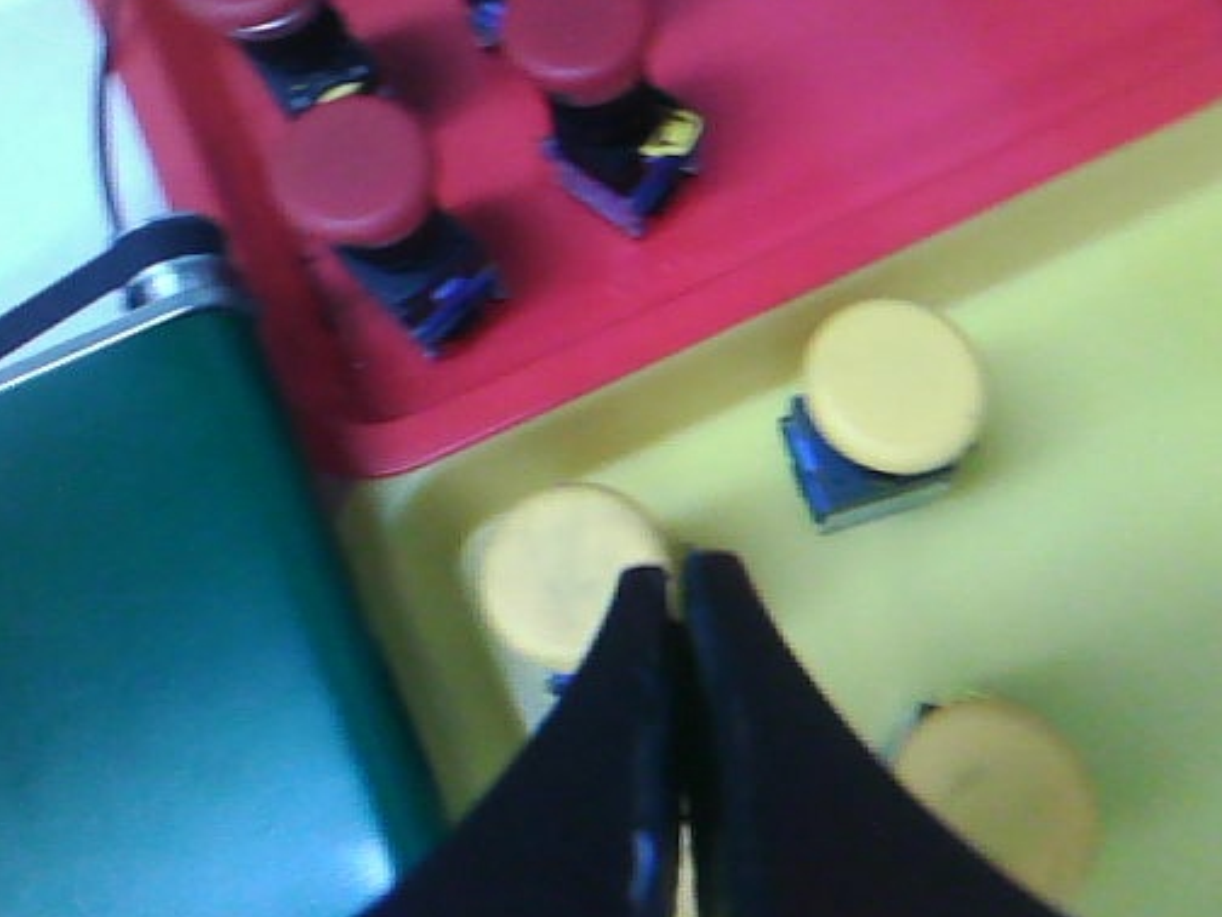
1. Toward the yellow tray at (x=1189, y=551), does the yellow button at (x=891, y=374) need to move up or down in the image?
down
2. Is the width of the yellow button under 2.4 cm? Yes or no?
no
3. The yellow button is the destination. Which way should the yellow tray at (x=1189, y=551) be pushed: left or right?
left
